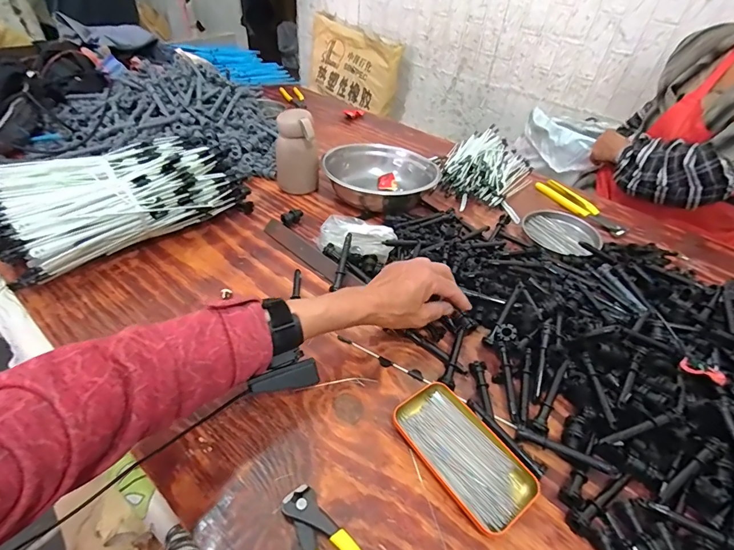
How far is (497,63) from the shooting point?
1664 millimetres

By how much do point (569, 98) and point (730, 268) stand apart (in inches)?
43.67

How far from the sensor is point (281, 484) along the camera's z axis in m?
0.37

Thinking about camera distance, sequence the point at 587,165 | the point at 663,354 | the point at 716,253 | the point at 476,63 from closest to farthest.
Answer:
the point at 663,354, the point at 716,253, the point at 587,165, the point at 476,63

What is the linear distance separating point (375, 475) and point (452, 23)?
1.91 meters

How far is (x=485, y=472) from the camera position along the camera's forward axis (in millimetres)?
381

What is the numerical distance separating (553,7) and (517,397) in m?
1.64

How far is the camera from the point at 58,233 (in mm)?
505

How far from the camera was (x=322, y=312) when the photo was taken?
38.9 centimetres

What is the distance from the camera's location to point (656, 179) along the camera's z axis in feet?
3.12

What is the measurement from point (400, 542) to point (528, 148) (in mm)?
1406

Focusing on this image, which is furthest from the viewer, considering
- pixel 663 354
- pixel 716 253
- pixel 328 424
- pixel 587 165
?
pixel 587 165

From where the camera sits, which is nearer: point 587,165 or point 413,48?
point 587,165

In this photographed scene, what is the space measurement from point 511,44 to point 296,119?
4.504 ft

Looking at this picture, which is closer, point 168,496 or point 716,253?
point 168,496

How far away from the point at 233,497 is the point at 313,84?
231.5 centimetres

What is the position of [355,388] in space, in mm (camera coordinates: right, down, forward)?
(-13, 135, 452)

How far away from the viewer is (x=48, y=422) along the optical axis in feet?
0.77

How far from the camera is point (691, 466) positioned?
378 mm

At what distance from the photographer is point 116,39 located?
1104mm

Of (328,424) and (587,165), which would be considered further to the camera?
(587,165)

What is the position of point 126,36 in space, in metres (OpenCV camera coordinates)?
(-0.699, -0.692, 1.112)

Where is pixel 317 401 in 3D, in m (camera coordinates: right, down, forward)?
(-0.056, 0.144, 0.434)
